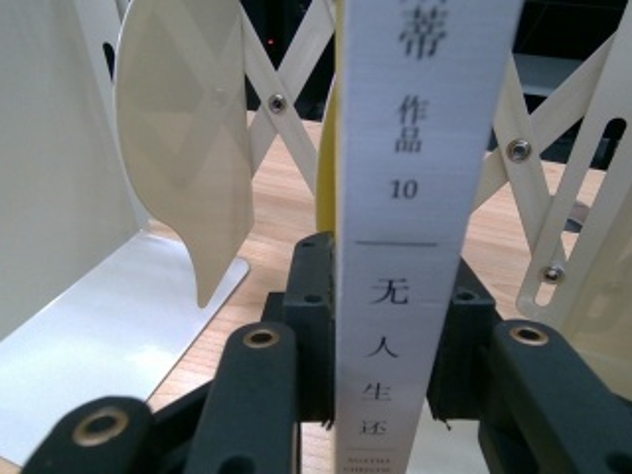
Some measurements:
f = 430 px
Q: How much further from the lens than the point near (510, 149) is point (20, 354)? Use a full sentence.
A: The difference in camera distance, point (20, 354) minus the point near (510, 149), is 3.3 centimeters.
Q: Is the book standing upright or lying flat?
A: Standing upright
Q: 10 centimeters: is point (613, 263) farther than that from the camera? Answer yes or no.
A: yes
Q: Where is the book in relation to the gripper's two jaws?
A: The book is between the gripper's two jaws.
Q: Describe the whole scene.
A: A dark gripper has its jaws on either side of a pale book whose spine carries Chinese characters and the number 10. Behind it is an off-white expanding rack with crisscrossing riveted bars and curved dividers. The rack stands on a light wood-grain surface, with a dark background beyond.
Q: does point (595, 348) exceed 40 centimeters in distance from the camera
Answer yes or no.
A: no
